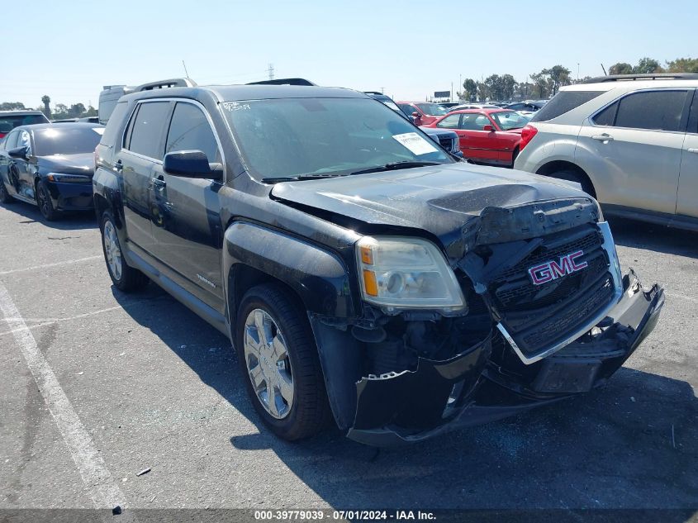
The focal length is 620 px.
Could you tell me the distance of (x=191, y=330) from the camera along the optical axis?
5.01m

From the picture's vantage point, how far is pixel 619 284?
128 inches

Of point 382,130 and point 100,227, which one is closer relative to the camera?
point 382,130

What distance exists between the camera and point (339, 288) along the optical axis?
2.68 meters

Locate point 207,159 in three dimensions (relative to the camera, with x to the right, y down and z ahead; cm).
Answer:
(-84, -61, 367)

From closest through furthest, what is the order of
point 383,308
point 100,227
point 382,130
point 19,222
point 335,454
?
point 383,308
point 335,454
point 382,130
point 100,227
point 19,222

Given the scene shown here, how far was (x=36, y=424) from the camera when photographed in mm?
3643

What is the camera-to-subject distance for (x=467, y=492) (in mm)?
2822

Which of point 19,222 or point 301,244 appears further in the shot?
point 19,222

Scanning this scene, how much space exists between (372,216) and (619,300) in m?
1.45

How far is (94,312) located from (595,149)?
18.7ft

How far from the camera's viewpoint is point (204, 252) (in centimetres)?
387

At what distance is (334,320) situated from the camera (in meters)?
2.73

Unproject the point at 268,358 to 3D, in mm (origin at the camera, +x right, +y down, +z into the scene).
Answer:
(-426, 513, 3240)

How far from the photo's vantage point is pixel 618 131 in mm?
7023

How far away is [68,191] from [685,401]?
9.17 meters

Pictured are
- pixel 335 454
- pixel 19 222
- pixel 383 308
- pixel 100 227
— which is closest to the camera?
pixel 383 308

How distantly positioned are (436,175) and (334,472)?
1753mm

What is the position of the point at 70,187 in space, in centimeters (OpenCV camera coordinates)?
(-444, -119, 981)

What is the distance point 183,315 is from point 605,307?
3581mm

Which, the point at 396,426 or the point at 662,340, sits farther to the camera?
the point at 662,340

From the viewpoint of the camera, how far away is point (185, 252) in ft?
13.6

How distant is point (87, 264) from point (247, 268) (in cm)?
470
